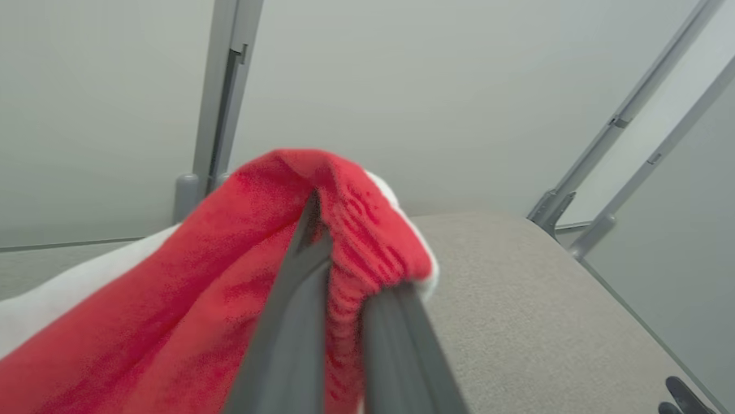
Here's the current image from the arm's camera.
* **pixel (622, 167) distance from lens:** 1.172 metres.
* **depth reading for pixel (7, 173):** 0.568 metres.
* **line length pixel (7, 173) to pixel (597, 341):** 0.879 metres.
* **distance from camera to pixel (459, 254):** 0.585 metres.
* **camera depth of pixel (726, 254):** 0.977 metres.
